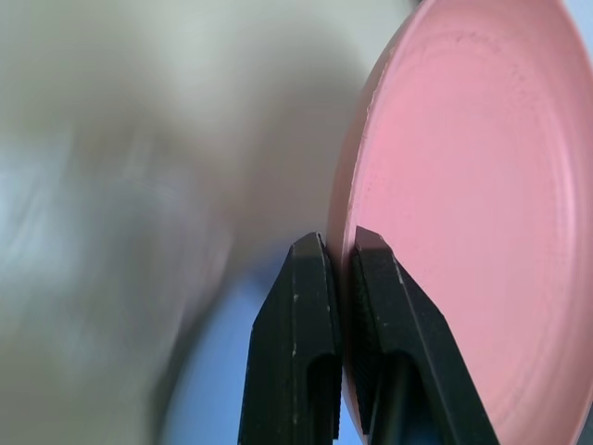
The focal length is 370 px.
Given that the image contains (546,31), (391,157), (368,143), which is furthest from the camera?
(546,31)

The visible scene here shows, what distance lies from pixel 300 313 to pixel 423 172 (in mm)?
91

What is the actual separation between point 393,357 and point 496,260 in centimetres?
13.1

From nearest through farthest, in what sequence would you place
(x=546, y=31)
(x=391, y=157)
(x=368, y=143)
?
1. (x=368, y=143)
2. (x=391, y=157)
3. (x=546, y=31)

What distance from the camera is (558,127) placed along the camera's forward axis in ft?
0.61

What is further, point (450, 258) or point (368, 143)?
point (450, 258)

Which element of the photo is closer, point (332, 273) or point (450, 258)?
point (332, 273)

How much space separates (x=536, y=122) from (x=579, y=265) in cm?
8.9

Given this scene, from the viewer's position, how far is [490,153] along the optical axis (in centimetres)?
16.2

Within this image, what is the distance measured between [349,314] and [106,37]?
0.15 metres

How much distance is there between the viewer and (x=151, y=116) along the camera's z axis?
15.8 centimetres

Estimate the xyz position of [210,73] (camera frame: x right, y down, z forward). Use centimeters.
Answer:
(-4.2, -7.6, 18.6)

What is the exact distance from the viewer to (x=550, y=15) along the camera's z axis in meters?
0.15

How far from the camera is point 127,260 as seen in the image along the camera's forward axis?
5.48 inches

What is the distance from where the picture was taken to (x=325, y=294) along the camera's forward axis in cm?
6.8

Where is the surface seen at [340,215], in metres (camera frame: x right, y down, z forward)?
(0.011, -0.001, 0.080)

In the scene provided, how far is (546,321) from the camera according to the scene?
19.3 centimetres

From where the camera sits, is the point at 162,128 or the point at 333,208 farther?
the point at 162,128

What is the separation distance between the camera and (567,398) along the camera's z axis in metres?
0.18

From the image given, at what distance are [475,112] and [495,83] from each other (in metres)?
0.02

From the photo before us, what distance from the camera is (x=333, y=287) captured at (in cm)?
7.1

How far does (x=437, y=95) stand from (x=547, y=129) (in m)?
0.09

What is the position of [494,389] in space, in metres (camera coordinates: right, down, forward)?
(0.092, 0.077, 0.165)
